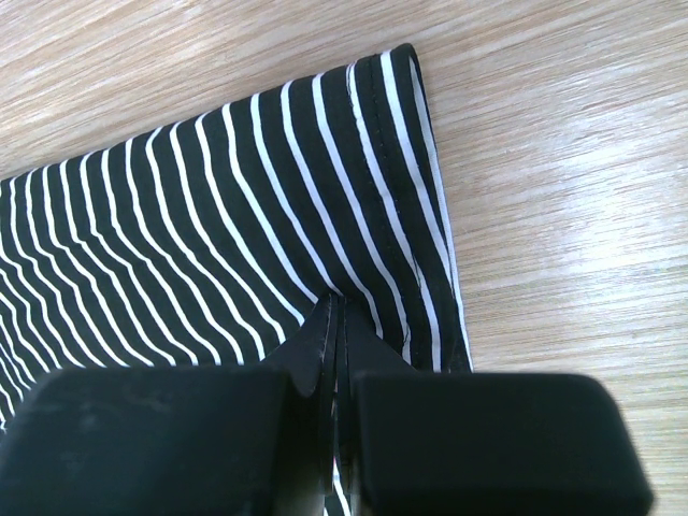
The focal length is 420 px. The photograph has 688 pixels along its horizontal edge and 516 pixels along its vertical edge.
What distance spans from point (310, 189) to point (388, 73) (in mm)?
42

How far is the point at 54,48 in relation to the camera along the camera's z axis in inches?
5.98

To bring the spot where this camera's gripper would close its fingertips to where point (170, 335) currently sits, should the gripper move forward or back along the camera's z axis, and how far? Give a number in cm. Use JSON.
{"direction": "forward", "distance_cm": 2.5}

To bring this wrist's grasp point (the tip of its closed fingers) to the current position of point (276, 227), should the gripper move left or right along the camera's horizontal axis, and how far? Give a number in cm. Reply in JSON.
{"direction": "left", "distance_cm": 2.1}

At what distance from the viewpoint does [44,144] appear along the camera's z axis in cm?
16.6

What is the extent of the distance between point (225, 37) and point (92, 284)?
0.11m

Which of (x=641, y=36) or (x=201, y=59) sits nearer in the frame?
(x=641, y=36)

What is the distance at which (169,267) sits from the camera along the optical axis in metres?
0.16

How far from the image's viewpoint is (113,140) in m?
0.16

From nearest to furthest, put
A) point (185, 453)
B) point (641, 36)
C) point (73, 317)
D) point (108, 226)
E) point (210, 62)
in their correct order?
1. point (185, 453)
2. point (641, 36)
3. point (210, 62)
4. point (108, 226)
5. point (73, 317)

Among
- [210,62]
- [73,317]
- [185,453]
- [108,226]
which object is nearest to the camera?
[185,453]

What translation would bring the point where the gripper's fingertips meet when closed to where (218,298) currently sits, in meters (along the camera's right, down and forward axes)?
(-0.046, -0.002, 0.012)

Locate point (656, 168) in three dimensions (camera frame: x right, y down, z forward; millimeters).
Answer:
(87, -25, 117)

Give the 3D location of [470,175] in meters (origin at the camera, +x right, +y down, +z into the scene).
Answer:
(0.039, -0.025, 0.130)

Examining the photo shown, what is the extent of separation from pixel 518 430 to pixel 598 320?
0.12m

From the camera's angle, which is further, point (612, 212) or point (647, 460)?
point (647, 460)

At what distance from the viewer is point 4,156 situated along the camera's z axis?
0.567 feet

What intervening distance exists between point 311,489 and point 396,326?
80mm

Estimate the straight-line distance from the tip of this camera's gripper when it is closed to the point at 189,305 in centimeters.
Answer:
6.1

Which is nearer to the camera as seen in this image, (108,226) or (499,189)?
(499,189)

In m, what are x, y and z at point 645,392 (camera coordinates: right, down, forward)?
(0.099, 0.045, 0.137)

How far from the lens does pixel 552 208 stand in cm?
12.7

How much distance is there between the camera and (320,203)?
0.449ft

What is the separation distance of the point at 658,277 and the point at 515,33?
0.274 ft

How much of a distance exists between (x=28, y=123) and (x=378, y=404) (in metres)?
0.19

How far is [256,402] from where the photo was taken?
0.114 ft

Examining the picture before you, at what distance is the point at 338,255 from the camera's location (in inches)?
5.58
